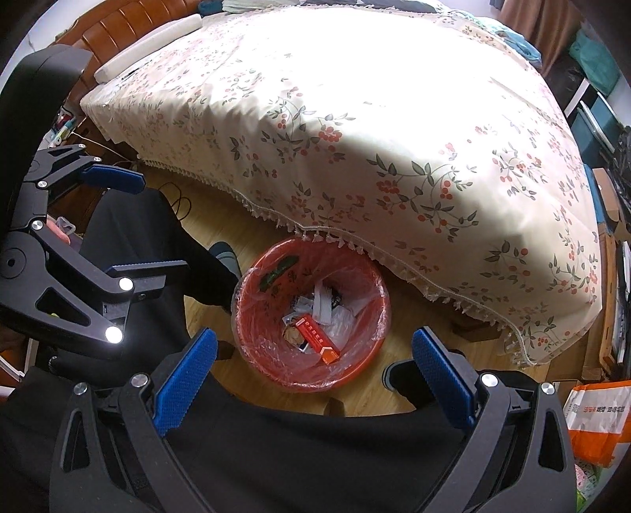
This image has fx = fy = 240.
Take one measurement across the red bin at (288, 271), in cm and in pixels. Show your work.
Real size ≈ 29.5 cm
Edges: (251, 267), (372, 358)
Apparent size = sqrt((372 - 251)^2 + (358 - 267)^2) = 151 px
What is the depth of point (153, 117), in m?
0.398
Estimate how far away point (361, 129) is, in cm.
24.8
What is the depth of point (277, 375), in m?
0.418
